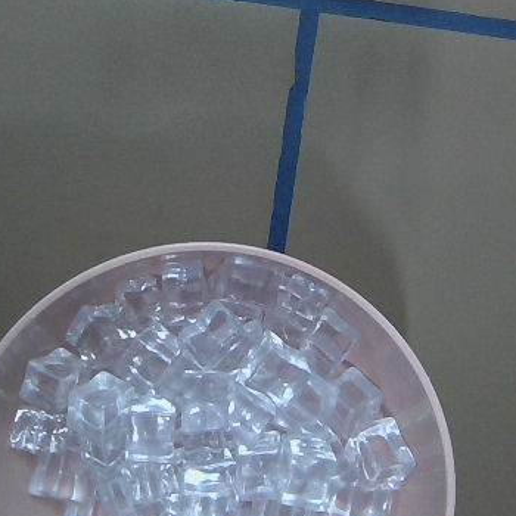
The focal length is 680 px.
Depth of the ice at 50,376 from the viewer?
313 millimetres.

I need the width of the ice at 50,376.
22 millimetres.

